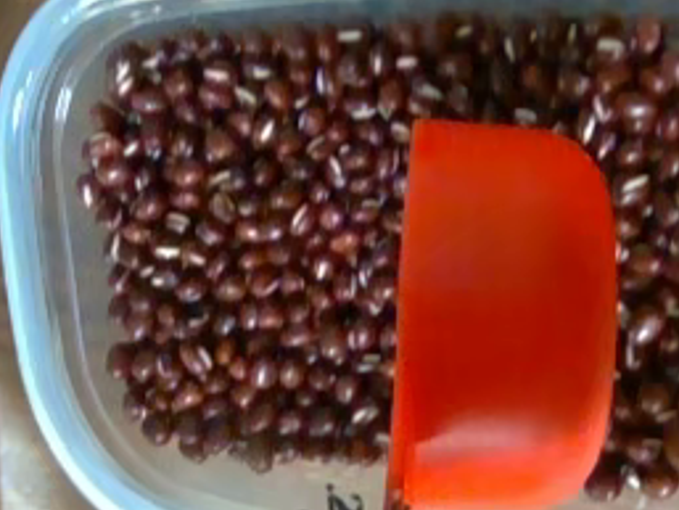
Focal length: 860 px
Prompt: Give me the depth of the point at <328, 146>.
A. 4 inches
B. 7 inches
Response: B

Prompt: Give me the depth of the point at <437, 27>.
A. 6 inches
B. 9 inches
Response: A

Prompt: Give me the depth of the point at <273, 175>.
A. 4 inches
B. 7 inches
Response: B

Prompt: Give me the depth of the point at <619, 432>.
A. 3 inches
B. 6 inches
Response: B

